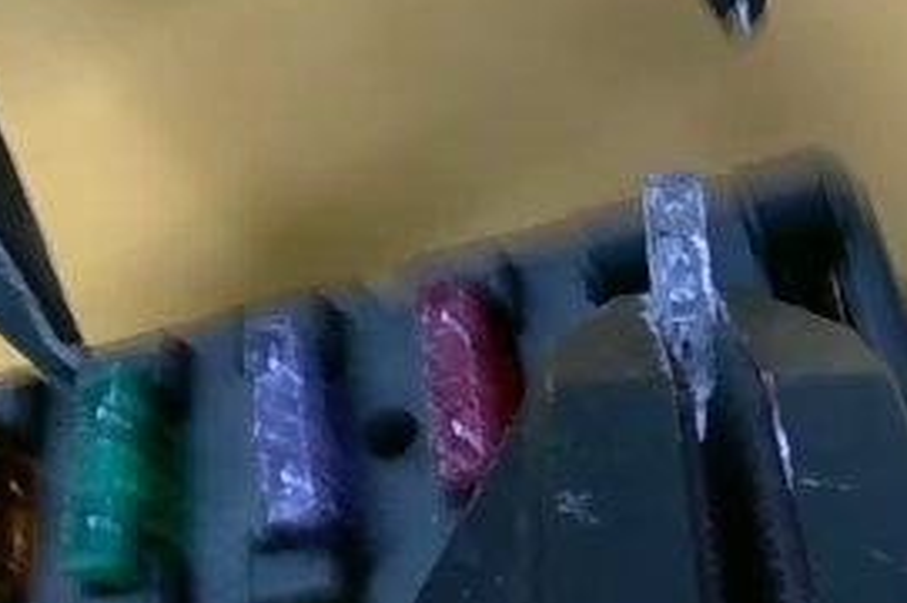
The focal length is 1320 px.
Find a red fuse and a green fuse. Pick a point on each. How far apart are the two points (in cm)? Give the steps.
Red fuse: at (473, 370), depth: about 11.9 cm
Green fuse: at (122, 494), depth: about 11.6 cm
Gap across the image: about 3.3 cm
Depth gap = 11.9 - 11.6 = 0.3 cm
Total distance = sqrt(gap across the image^2 + depth gap^2) = sqrt(3.3^2 + 0.3^2) = 3.3 cm
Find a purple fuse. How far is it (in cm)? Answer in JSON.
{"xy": [292, 437], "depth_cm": 11.7}
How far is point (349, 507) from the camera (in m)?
0.117
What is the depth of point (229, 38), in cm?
19.7
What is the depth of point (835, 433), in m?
0.071
